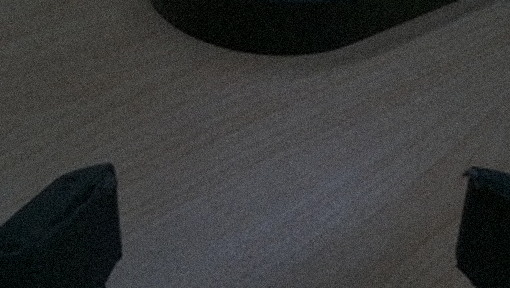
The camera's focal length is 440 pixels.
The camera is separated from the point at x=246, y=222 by 163 mm.
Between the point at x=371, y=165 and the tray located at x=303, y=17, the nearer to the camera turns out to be the point at x=371, y=165.
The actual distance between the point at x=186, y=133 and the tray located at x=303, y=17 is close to 83 mm.
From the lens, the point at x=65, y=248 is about 75 mm away.
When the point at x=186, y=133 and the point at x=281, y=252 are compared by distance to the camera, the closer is the point at x=281, y=252.
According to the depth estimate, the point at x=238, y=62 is 228 mm from the camera.
